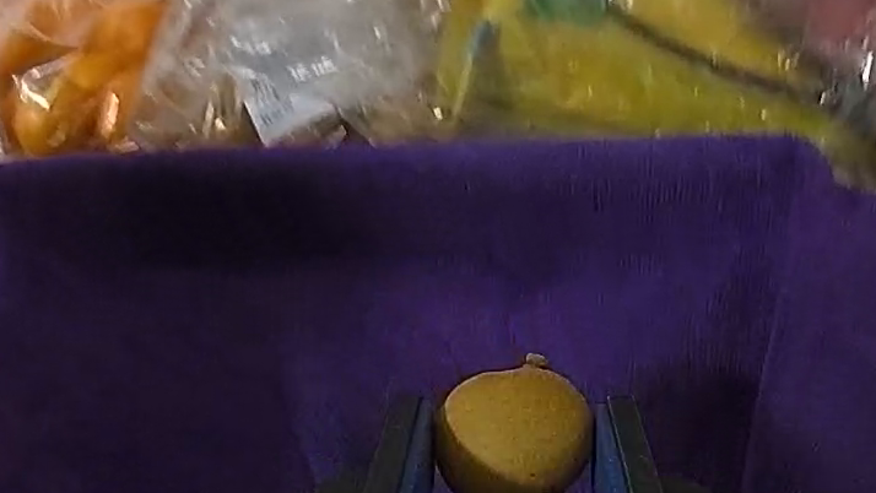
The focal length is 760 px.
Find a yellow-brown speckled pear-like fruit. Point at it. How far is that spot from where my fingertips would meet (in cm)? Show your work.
Where the fingertips would meet: pixel (518, 435), depth: about 12.9 cm
Yellow-brown speckled pear-like fruit: pixel (514, 434), depth: about 11.4 cm
Ahead = object depth - fingertip depth = 11.4 - 12.9 = -1.5 cm
Right of the fingertips: about -0.1 cm
Down from the fingertips: about -0.5 cm
Total distance = sqrt(ahead^2 + right^2 + down^2) = sqrt((-1.5)^2 + (-0.1)^2 + (-0.5)^2) = 1.6 cm
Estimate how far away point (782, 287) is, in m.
0.15
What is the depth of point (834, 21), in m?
0.17
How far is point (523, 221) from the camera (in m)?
0.18
